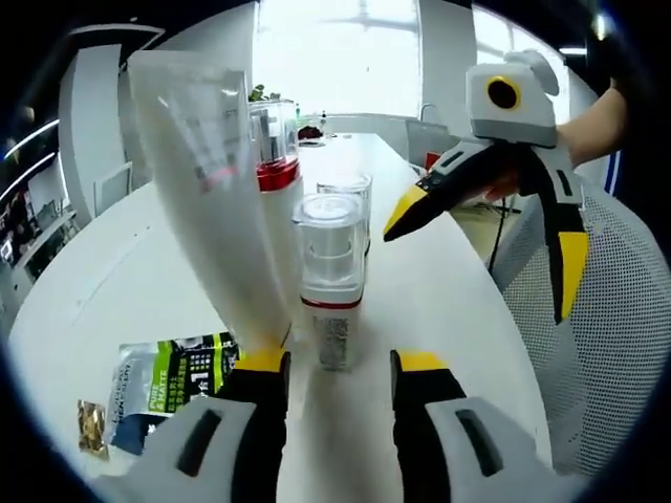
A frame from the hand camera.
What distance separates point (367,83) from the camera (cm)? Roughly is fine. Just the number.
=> 180
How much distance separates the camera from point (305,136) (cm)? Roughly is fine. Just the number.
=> 131
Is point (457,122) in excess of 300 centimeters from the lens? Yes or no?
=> no
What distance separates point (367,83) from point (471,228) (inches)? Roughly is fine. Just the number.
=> 71
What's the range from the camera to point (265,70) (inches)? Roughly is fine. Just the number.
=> 66
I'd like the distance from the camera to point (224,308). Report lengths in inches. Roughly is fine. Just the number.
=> 4
